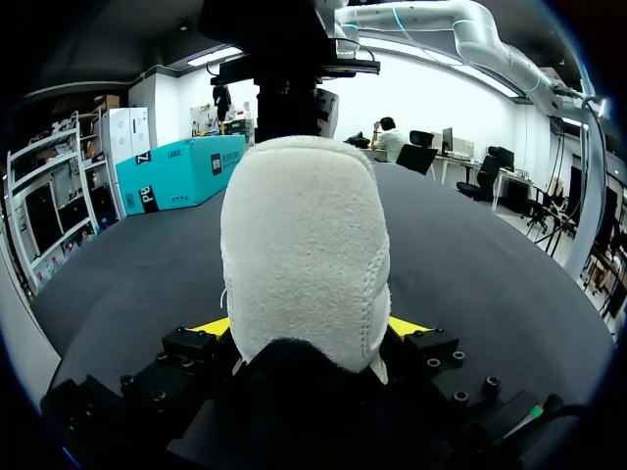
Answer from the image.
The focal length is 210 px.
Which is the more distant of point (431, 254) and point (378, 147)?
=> point (378, 147)
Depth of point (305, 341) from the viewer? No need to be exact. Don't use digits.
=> sixty-four millimetres
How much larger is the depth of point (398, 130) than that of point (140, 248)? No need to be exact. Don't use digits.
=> one thousand eight hundred twenty-seven millimetres
